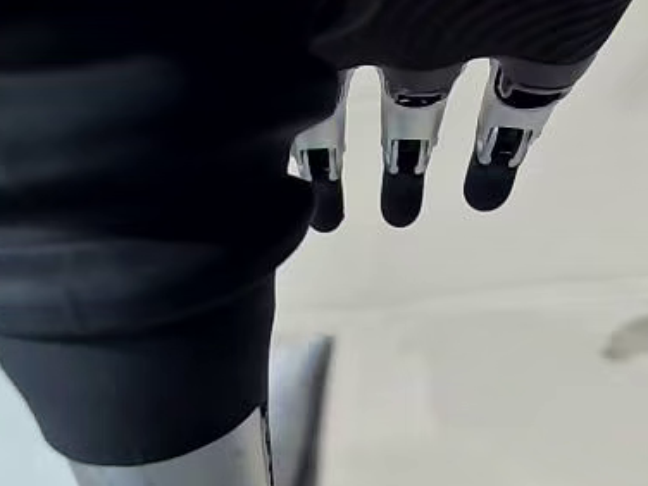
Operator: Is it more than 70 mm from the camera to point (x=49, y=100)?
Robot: Nope
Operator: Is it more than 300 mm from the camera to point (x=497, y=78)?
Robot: Nope
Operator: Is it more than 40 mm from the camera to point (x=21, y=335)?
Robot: Yep
